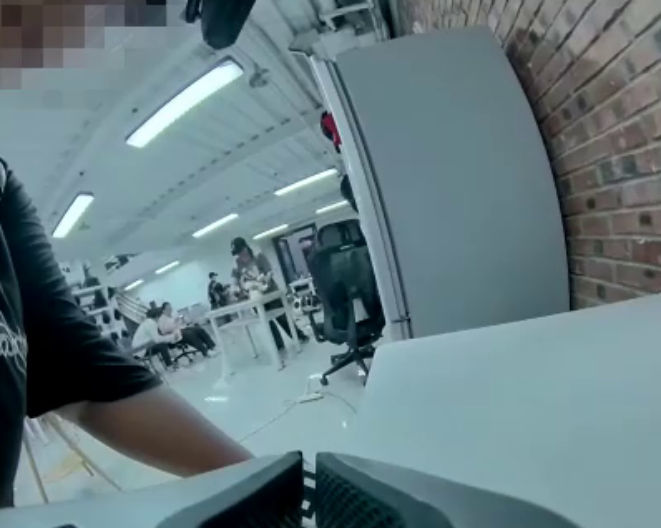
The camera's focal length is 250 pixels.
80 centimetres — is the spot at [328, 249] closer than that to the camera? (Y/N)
N

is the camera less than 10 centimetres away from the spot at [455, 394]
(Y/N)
N

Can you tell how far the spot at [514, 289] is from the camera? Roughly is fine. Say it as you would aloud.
sixty-seven centimetres

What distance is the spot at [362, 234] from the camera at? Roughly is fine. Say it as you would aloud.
one hundred eighty-four centimetres

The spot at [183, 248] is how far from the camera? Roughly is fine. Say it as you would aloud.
four hundred fourteen centimetres

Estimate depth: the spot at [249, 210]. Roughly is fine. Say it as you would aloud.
four hundred thirty-six centimetres

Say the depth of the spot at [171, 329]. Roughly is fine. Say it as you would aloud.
three hundred sixty-two centimetres

